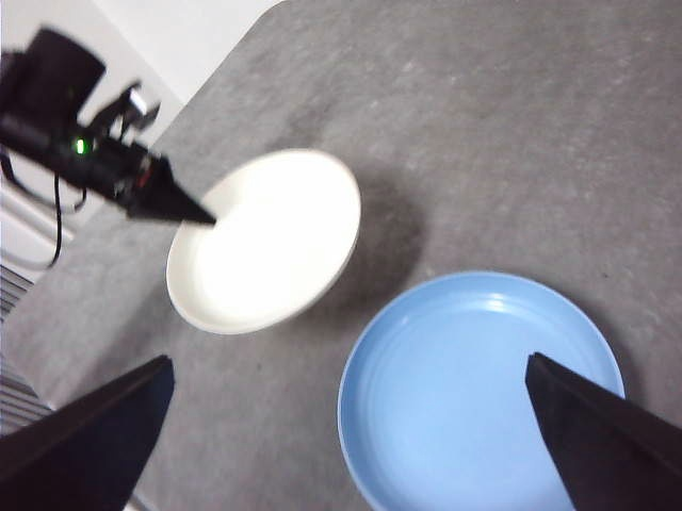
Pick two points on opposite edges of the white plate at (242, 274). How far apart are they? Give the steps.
True size ≈ 19.4 cm
Opposite edges: (188, 320), (344, 164)
Size in pixels = √((344 - 188)² + (320 - 164)²) = 221 px
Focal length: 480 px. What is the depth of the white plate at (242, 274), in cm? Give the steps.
Distance = focal length · true size / size in pixels = 480 · 19.4 / 221 = 42.1 cm
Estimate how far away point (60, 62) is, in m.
0.38
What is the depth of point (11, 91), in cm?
36.2
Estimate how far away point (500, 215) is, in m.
0.43
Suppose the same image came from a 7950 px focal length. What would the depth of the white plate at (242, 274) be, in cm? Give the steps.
Distance = focal length · true size / size in pixels = 7950 · 19.4 / 221 = 697.9 cm
